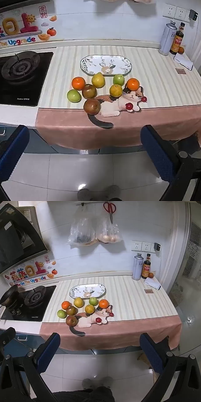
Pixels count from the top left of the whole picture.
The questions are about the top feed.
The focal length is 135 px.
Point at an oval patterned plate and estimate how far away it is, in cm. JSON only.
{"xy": [124, 62], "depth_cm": 73.0}
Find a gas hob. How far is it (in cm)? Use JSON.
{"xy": [6, 80], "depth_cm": 63.9}
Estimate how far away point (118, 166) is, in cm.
104.4
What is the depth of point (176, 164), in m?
0.06
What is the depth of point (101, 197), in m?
0.85
